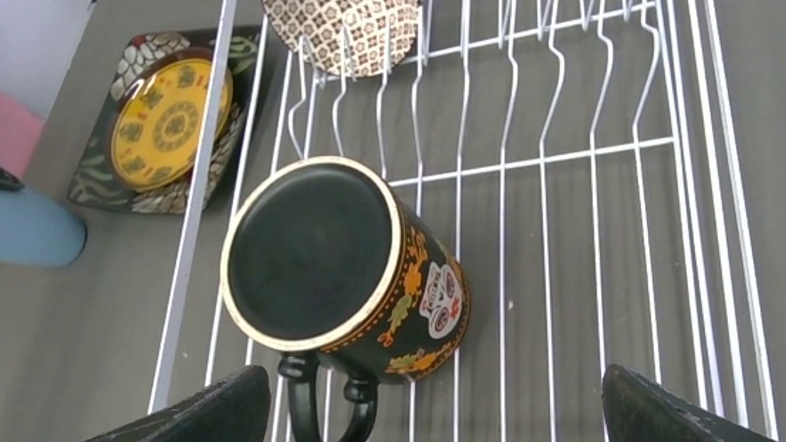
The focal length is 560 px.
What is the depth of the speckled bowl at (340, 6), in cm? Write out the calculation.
Physical size ≈ 11.3 cm
Opposite edges: (267, 17), (418, 17)
Size in the image = 418 − 267 = 151 px
Distance from the camera = focal length × physical size / size in the image = 560 × 11.3 / 151 = 41.9 cm
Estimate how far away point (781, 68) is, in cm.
35.6
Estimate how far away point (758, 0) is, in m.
0.38
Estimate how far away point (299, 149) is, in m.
0.47
